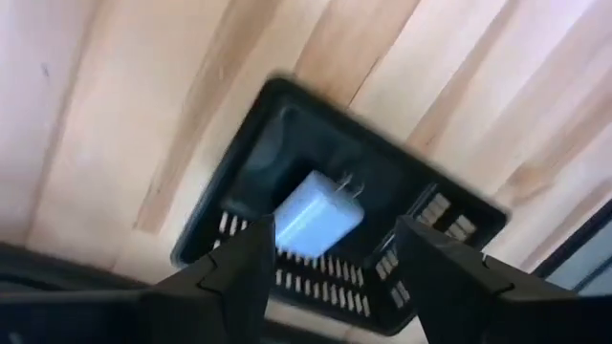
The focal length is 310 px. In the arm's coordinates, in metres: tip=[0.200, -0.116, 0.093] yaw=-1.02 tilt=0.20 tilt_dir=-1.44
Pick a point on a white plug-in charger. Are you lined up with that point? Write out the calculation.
White plug-in charger: pixel (311, 212)
Spot straight below the gripper: (299, 147)
Error right in the image: about 0.003 m
Error up in the image: about -0.032 m
Image right, in the arm's axes = (cos(yaw), sin(yaw)) = (cos(-1.02), sin(-1.02)) = (0.523, -0.852)
Image up, in the arm's axes = (-sin(yaw), cos(yaw)) = (0.852, 0.523)
Move = error right * image right + error up * image up = 0.003 * (0.523, -0.852) + (-0.032) * (0.852, 0.523) = (-0.026, -0.019) m
Target = tip + move = (0.200, -0.116) + (-0.026, -0.019) = (0.174, -0.135) m
Distance to move = sqrt((-0.026)^2 + (-0.019)^2) = 0.032 m
Lined up (within 0.02 m)? 0.032 >= 0.02, so no
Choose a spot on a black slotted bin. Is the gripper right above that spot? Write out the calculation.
Black slotted bin: pixel (286, 96)
Spot straight below the gripper: (299, 147)
Error right in the image: about -0.008 m
Error up in the image: about 0.034 m
Image right, in the arm's axes = (cos(yaw), sin(yaw)) = (cos(-1.02), sin(-1.02)) = (0.523, -0.852)
Image up, in the arm's axes = (-sin(yaw), cos(yaw)) = (0.852, 0.523)
Move = error right * image right + error up * image up = -0.008 * (0.523, -0.852) + 0.034 * (0.852, 0.523) = (0.025, 0.025) m
Target = tip + move = (0.200, -0.116) + (0.025, 0.025) = (0.225, -0.091) m
Distance to move = sqrt(0.025^2 + 0.025^2) = 0.035 m
Lined up (within 0.02 m)? 0.035 >= 0.02, so no
